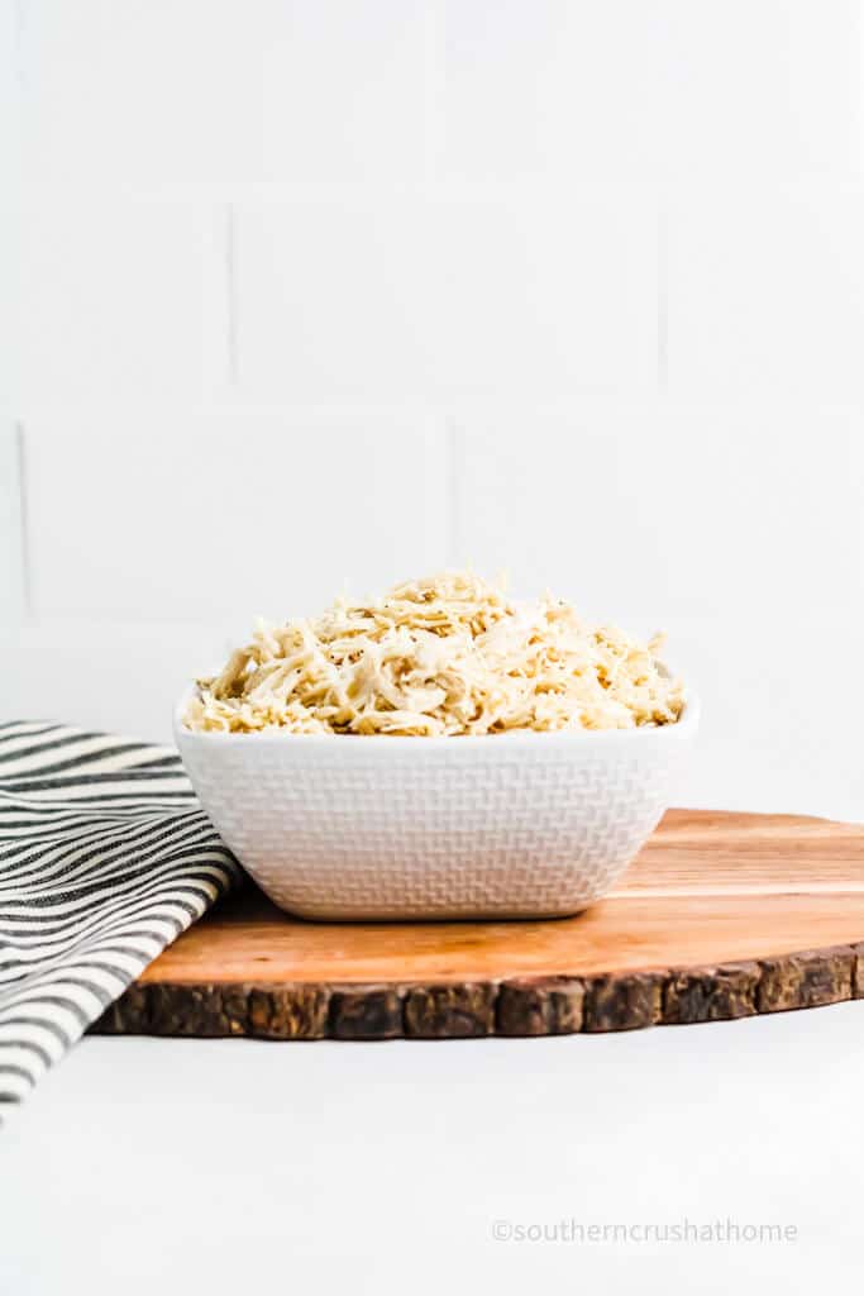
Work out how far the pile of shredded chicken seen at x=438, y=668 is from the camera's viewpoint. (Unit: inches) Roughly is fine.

32 in

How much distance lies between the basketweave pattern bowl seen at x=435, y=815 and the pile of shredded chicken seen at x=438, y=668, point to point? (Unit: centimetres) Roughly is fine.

5 cm

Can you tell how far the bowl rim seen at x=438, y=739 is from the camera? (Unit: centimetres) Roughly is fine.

79 cm

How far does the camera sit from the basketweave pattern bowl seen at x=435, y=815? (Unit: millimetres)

798 mm

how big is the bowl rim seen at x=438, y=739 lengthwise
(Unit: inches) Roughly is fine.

6 in

